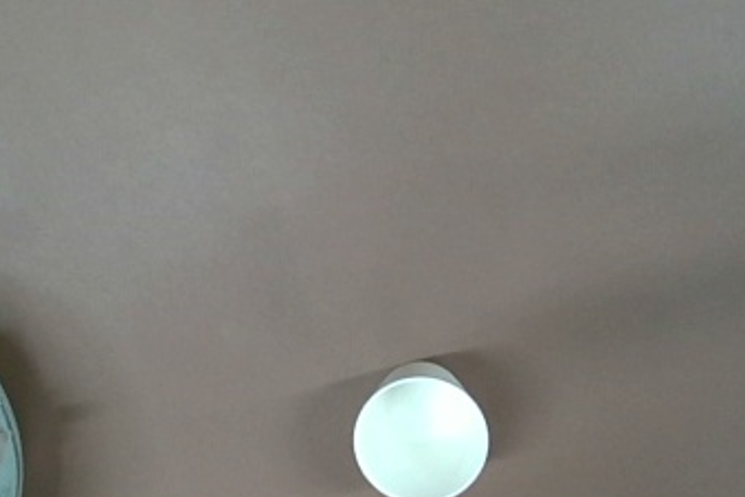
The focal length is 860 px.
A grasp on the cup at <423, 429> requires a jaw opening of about 7.6 centimeters.
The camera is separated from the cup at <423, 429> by 48.8 centimeters.
